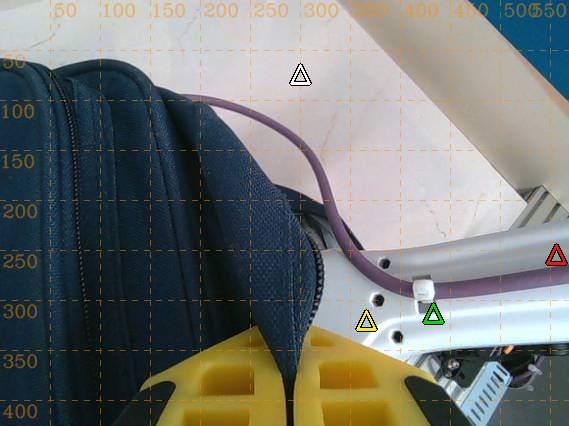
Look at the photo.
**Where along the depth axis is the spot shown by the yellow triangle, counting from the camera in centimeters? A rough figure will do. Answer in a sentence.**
In this image, the depth of the spot shown by the yellow triangle is roughly 16 centimeters.

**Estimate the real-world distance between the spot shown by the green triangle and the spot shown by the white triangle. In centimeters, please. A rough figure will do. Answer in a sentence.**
The distance separating the spot shown by the green triangle and the spot shown by the white triangle is roughly 51 centimeters.

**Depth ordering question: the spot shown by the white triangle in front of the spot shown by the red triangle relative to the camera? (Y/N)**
N

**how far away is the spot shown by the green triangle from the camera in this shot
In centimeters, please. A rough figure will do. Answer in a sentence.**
The distance between the camera and the spot shown by the green triangle comes out to 15 centimeters.

